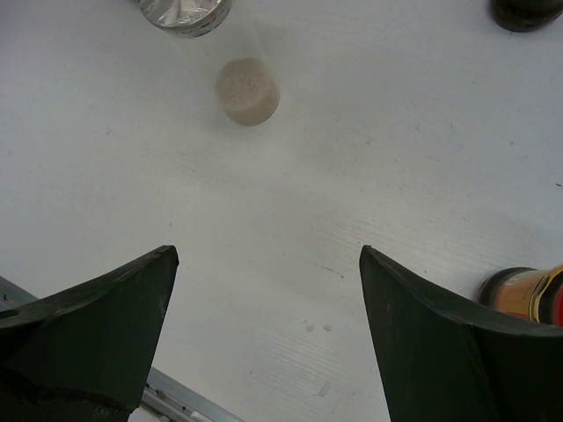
The side of the gripper that the silver-lid jar located at <189, 13> is on is the left.
To be level with the silver-lid jar located at <189, 13>, the gripper must still advance 16.0 cm.
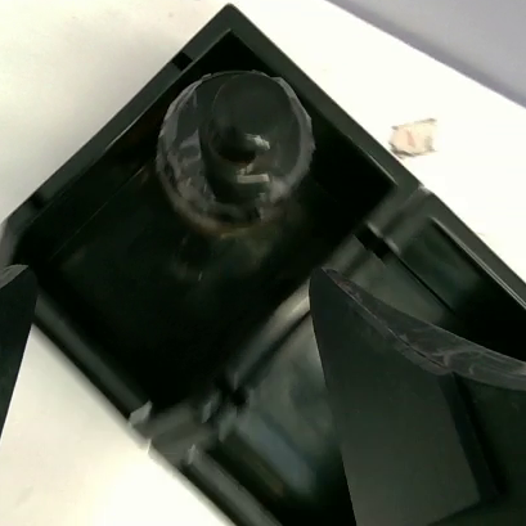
The side of the gripper that the tray located at <391, 243> is on is the right.
To be level with the tray located at <391, 243>, the gripper must still advance 5.5 cm.
